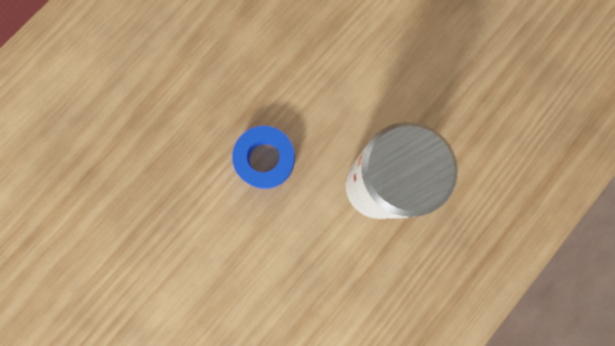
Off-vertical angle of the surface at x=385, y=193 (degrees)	89
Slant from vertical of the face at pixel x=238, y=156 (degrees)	90
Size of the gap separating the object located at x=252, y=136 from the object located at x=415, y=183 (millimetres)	54
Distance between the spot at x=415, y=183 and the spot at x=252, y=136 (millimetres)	173
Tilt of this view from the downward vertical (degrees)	8
